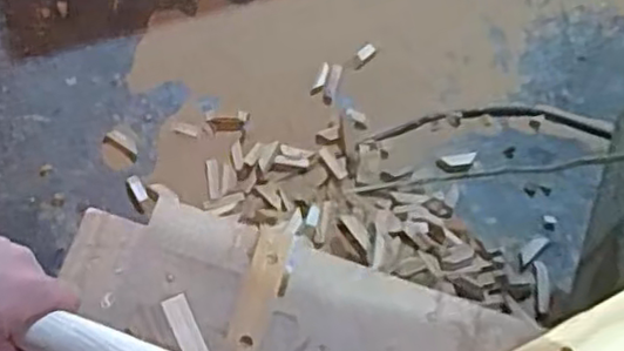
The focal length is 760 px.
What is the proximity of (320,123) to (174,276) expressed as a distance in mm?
1030

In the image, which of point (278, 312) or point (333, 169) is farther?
point (333, 169)

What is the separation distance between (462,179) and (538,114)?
0.868 feet

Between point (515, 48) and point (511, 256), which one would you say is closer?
point (511, 256)

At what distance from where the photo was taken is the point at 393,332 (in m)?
0.611

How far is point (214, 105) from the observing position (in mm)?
1566

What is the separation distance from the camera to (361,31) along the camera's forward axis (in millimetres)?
1702

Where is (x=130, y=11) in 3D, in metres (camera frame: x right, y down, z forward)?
(-0.398, -0.361, 1.631)

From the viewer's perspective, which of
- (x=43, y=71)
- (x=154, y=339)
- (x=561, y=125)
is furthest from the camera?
(x=561, y=125)

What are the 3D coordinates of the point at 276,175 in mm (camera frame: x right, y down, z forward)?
(-73, -1, 1538)

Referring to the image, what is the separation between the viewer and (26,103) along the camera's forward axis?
1.508 meters

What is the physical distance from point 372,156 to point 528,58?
447 millimetres

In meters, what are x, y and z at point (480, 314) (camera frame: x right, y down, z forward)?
(0.128, 0.106, 0.628)

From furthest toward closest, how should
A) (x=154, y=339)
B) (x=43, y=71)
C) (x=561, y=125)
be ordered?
(x=561, y=125)
(x=43, y=71)
(x=154, y=339)

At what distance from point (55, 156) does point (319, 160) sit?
530 mm

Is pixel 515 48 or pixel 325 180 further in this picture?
pixel 515 48

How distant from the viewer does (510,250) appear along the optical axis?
1.594m

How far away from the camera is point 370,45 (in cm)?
169.4

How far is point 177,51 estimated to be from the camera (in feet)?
5.279

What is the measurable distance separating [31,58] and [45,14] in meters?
0.111

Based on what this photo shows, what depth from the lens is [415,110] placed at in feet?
5.425

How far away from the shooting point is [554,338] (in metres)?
0.618

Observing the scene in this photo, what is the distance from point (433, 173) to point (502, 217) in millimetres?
169
